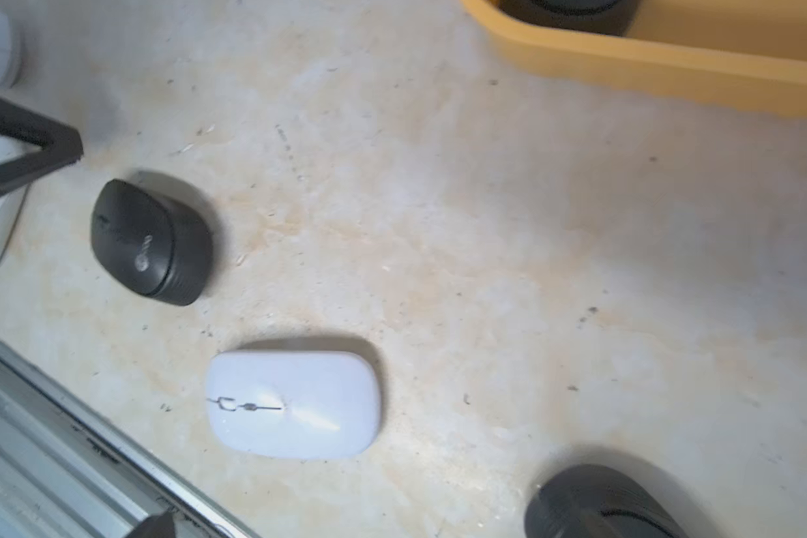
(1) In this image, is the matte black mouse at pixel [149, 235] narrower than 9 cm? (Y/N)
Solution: Y
